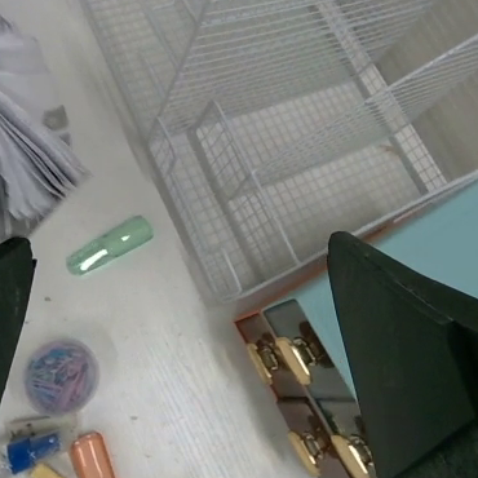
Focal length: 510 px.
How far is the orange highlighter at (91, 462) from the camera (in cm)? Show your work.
Real span ~ 2.8 cm
Edge pixels: (75, 468), (109, 457)
Apparent span = sqrt((109 - 75)**2 + (468 - 457)**2) = 36 px
Depth = focal length * real span / apparent span = 510 * 2.8 / 36 = 39.7 cm
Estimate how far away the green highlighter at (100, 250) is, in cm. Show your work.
Real span ~ 8.6 cm
Edge pixels: (69, 268), (149, 224)
Apparent span = sqrt((149 - 69)**2 + (268 - 224)**2) = 91 px
Depth = focal length * real span / apparent span = 510 * 8.6 / 91 = 48.2 cm
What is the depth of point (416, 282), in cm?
10.2
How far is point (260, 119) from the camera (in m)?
0.60
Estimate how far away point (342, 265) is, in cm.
13.4
